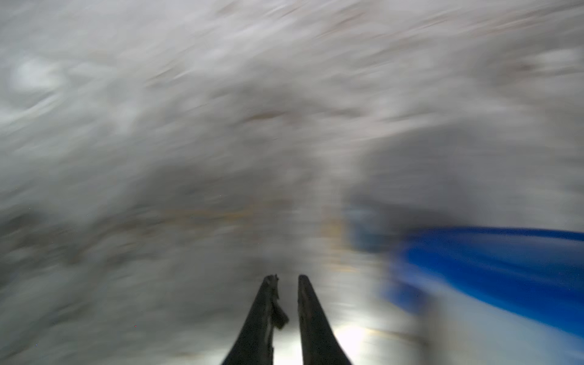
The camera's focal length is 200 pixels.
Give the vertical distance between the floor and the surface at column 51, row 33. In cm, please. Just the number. 0.0
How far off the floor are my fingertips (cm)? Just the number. 2.4
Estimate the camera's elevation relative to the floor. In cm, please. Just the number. 12.7
